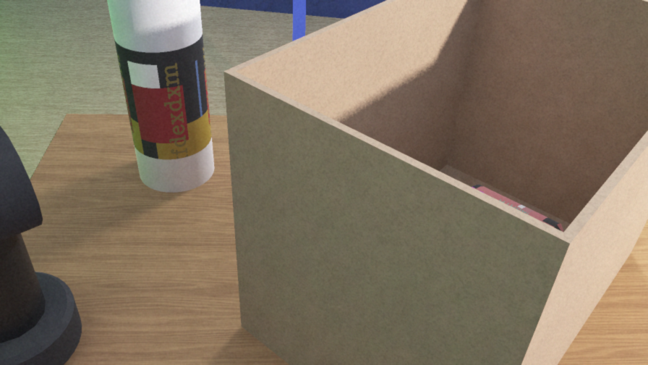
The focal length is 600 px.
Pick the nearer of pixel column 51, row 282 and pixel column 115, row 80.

Comparing how far pixel column 51, row 282 and pixel column 115, row 80 are from the camera, the nearer is pixel column 51, row 282.

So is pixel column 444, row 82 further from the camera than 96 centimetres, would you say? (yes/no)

No

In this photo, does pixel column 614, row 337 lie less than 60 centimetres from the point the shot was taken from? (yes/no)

Yes

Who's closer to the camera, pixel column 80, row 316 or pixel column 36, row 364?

The nearer to the camera, of pixel column 80, row 316 and pixel column 36, row 364, is pixel column 36, row 364.

